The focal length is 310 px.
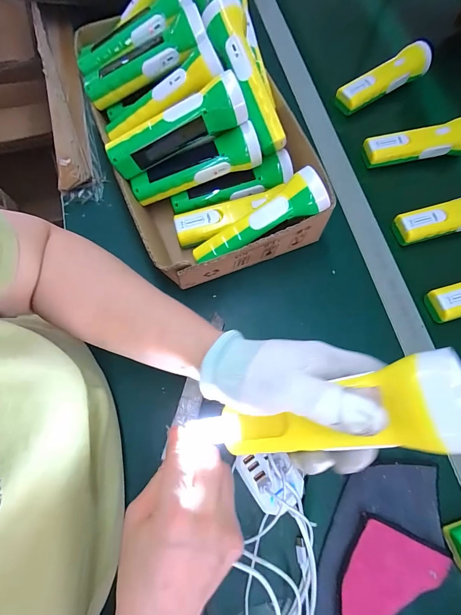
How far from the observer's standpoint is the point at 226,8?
0.35 metres

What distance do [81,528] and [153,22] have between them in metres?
0.55

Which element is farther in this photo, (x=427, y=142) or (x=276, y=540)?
(x=427, y=142)

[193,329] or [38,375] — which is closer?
[38,375]

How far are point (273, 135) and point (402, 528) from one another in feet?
1.48

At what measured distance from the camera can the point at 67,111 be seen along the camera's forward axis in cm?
46.4

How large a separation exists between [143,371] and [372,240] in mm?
362

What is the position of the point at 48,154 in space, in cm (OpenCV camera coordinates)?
(-57.8, -48.6, 98.3)

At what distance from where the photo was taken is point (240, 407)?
0.21 meters

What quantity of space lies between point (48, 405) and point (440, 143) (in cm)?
61.0

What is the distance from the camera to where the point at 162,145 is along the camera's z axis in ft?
1.30

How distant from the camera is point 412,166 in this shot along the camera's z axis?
0.50m

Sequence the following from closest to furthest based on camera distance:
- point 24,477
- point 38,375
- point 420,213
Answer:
1. point 24,477
2. point 38,375
3. point 420,213

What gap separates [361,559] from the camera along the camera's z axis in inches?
12.10

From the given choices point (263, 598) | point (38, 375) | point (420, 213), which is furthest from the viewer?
point (420, 213)

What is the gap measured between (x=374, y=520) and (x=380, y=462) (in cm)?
5.5

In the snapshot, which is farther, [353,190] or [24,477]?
[353,190]

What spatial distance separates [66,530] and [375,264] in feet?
1.47

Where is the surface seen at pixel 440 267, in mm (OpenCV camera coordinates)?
(318, -60, 468)

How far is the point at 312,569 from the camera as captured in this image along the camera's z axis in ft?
1.01

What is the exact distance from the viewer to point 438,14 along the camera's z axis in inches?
41.06

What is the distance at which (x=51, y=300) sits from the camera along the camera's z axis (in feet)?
0.89

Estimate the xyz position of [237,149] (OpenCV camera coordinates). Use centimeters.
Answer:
(0.9, -20.4, 39.8)
